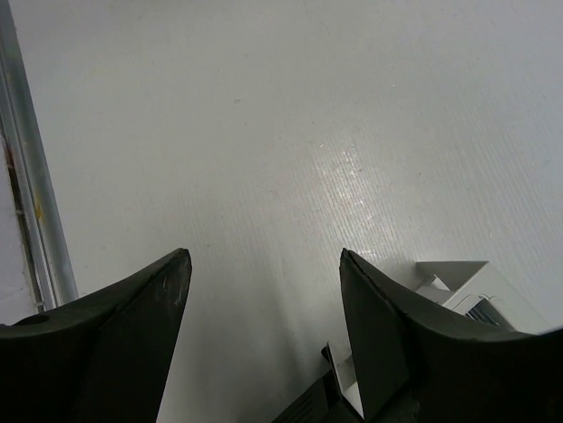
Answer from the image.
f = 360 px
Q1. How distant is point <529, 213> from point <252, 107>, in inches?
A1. 10.8 in

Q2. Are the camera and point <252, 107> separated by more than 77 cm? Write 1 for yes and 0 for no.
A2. 0

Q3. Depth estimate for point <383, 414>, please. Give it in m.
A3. 0.090 m

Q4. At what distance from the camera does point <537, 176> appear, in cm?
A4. 32.2 cm

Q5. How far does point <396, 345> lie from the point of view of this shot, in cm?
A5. 8.0 cm

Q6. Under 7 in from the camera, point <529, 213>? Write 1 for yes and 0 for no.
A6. 0

